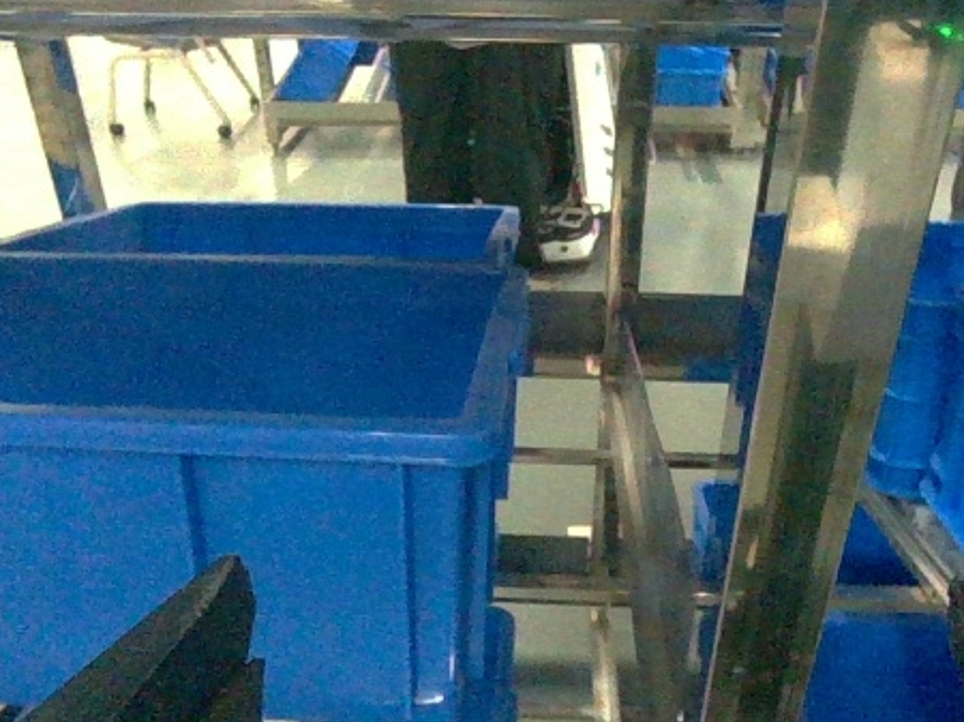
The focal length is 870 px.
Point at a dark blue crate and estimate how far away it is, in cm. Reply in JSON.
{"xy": [163, 230], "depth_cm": 101.1}
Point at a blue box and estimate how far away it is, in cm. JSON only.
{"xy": [253, 440], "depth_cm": 36.6}
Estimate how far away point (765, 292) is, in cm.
25.9
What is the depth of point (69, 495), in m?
0.397
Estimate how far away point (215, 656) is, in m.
0.090
